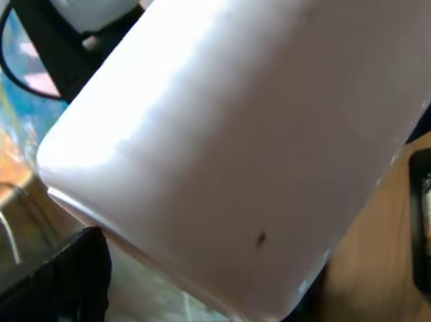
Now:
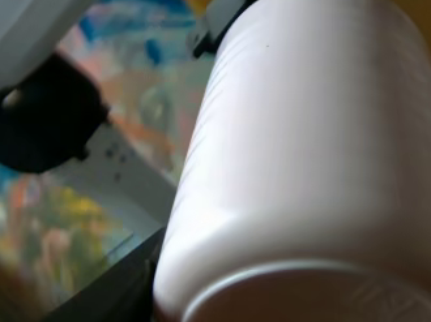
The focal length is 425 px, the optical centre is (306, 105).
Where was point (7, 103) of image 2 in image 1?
[85, 46]
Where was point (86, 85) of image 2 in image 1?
moved
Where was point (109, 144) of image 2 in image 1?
moved
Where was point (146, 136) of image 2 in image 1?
hidden
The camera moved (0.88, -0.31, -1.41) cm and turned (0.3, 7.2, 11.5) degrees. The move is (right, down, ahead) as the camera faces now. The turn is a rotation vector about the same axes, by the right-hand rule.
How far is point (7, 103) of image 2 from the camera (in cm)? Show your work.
Match in image 1: (85, 46)
Lens distortion: too large to triangulate
Depth ≈ 32.0 cm
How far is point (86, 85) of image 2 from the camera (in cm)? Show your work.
Match in image 1: it moved, so can't triangulate
Depth ≈ 36.5 cm
